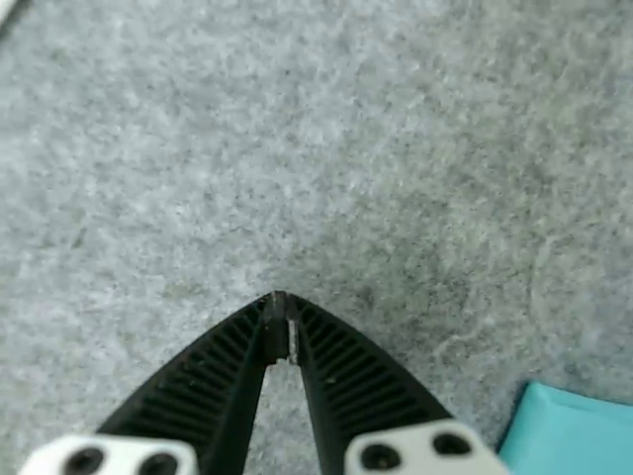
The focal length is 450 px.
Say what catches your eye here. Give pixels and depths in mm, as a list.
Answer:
- teal shirt (566, 428): 138 mm

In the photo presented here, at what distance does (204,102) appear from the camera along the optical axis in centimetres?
12.4

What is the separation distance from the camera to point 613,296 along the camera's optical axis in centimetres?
13.9

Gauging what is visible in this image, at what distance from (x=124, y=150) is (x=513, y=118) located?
109 millimetres

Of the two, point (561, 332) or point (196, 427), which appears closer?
point (196, 427)

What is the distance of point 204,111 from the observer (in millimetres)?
125

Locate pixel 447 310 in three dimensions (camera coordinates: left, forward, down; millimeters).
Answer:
(-44, 139, 24)

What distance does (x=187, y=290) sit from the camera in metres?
0.137

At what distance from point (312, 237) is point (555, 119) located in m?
0.075

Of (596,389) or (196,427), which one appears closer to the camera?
(196,427)

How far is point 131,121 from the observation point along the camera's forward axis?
0.412 ft

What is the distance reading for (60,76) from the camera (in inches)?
4.81

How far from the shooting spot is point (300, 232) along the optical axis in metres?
0.133

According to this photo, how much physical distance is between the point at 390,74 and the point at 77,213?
9.7 centimetres

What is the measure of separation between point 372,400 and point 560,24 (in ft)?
0.352

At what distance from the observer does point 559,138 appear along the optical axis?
4.97 inches

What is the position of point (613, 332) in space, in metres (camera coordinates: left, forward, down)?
(-0.097, 0.142, 0.032)
